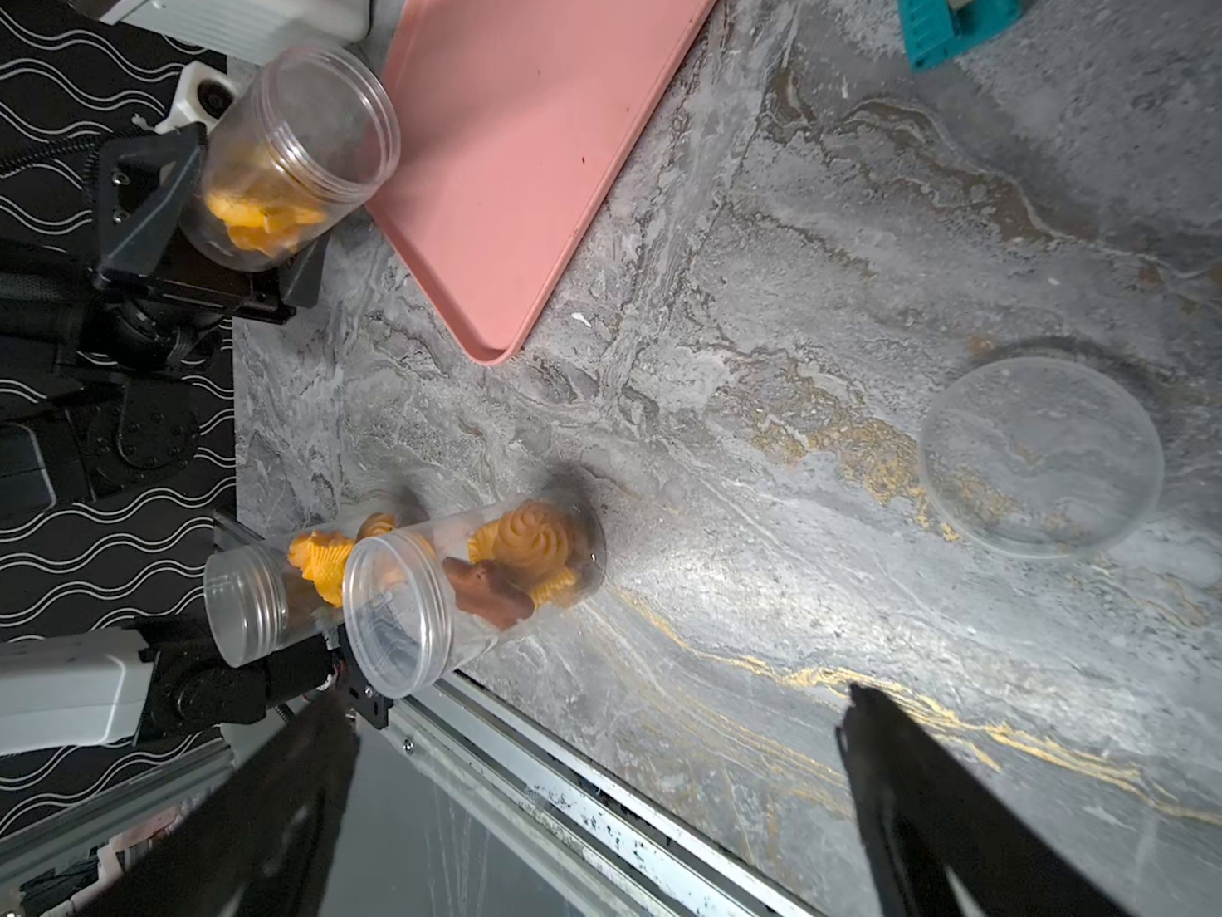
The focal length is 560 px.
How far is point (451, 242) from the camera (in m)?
0.38
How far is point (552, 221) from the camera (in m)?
0.32
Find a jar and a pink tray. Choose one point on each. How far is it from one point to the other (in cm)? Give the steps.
Jar: at (303, 146), depth ≈ 25.7 cm
Pink tray: at (552, 18), depth ≈ 31.0 cm
Gap in the image plane ≈ 14.2 cm
Depth gap = 31.0 - 25.7 = 5.3 cm
Total distance = sqrt(gap in the image plane^2 + depth gap^2) = sqrt(14.2^2 + 5.3^2) = 15.2 cm
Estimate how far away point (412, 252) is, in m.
0.40
